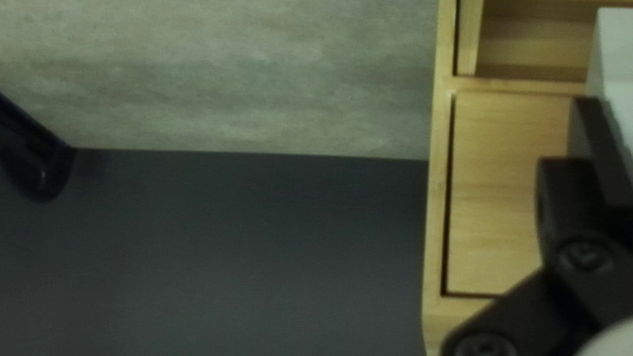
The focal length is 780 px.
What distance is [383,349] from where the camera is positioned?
0.58m

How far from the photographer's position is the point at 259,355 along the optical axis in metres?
0.60

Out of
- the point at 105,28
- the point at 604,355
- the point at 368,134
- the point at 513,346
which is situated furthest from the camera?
the point at 368,134

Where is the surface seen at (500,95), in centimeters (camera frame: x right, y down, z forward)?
(6.4, -2.8, 26.3)

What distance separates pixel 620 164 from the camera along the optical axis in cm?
12.0

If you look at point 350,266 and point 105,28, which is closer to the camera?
point 105,28

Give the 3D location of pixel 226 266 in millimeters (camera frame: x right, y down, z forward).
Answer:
(-65, 66, 618)

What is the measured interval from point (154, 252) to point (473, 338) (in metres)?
0.55

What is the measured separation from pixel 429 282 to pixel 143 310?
0.41m

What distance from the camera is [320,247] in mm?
606

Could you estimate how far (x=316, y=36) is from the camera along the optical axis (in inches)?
16.63

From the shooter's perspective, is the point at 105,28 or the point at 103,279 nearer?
the point at 105,28

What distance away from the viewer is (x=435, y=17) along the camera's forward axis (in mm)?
385

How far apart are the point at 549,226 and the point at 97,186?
22.59 inches

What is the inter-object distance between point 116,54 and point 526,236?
305mm

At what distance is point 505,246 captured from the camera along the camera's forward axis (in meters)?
0.25

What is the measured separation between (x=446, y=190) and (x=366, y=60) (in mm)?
195

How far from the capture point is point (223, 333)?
607mm

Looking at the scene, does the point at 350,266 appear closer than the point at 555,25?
No

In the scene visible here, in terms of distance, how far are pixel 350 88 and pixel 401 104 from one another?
36 mm

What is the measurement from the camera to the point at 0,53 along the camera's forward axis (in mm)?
493

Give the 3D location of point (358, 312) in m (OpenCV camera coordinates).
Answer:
(0.033, 0.099, 0.588)

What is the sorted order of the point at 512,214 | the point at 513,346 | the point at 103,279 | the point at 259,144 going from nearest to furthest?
the point at 513,346 → the point at 512,214 → the point at 259,144 → the point at 103,279
